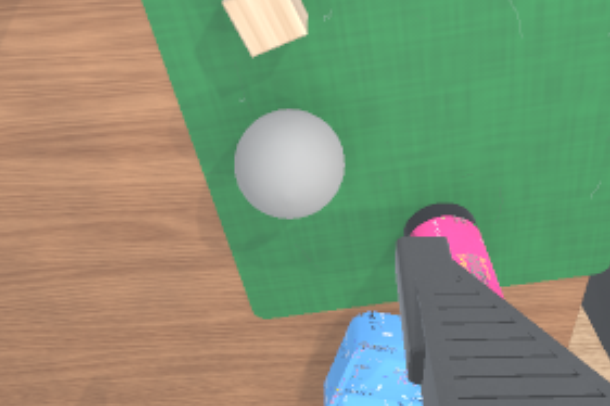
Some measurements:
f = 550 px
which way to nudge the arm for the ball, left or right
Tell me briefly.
From what I can see, right.
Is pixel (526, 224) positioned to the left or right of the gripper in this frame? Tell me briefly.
Right!
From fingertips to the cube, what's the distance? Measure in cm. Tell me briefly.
roughly 19 centimetres
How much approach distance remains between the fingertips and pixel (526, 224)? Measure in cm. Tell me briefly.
Around 23 centimetres to go.
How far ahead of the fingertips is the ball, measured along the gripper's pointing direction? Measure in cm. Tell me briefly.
17 centimetres forward.
